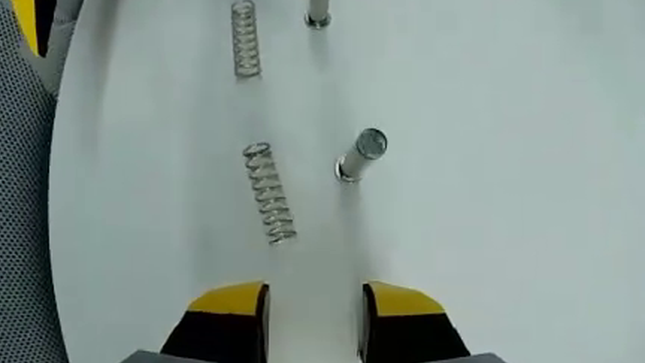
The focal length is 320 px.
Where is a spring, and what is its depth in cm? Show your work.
Position in the image: (260, 168)
Edge pixels: (253, 143), (283, 239)
Size in the image = √((283 − 253)² + (239 − 143)²) = 101 px
Actual size ≈ 5.4 cm
Distance from the camera = focal length × actual size ÷ size in the image = 320 × 5.4 ÷ 101 = 17.1 cm
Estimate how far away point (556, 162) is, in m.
0.174
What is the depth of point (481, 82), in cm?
18.6
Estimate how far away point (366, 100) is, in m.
0.180
